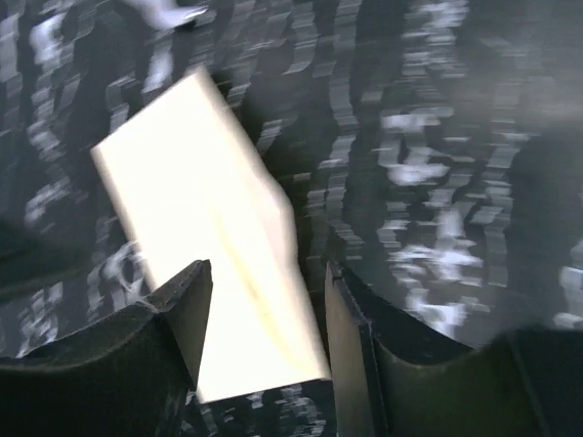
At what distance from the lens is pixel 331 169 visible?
0.27 m

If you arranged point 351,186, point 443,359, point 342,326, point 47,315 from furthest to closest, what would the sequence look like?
point 47,315 → point 351,186 → point 342,326 → point 443,359

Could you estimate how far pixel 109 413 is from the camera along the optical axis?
0.06m

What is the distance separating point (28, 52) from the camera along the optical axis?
37.8cm

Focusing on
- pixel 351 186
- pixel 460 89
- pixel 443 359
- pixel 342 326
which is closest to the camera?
pixel 443 359

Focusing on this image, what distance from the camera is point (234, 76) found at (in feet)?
0.95

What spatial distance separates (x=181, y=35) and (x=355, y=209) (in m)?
0.17

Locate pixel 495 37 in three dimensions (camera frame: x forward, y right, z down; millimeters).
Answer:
(219, 101, -90)

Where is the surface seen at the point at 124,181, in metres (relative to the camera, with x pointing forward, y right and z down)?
(0.345, -0.131, -0.029)

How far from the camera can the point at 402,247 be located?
0.26 meters

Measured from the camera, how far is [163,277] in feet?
1.12

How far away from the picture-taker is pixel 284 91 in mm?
275

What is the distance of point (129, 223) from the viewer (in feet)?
1.16

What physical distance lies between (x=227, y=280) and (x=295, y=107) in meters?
0.13

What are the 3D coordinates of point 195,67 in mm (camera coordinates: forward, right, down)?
(302, -66, -103)

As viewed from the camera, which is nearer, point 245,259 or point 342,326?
point 342,326

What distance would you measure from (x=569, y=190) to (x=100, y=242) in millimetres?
337

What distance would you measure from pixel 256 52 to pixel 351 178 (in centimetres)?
10.1

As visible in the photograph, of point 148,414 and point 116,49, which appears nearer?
point 148,414

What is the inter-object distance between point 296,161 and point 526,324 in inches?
6.23

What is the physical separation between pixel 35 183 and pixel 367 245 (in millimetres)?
313

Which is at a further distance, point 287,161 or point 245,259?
point 245,259

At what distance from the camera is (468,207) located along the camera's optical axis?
23.7cm
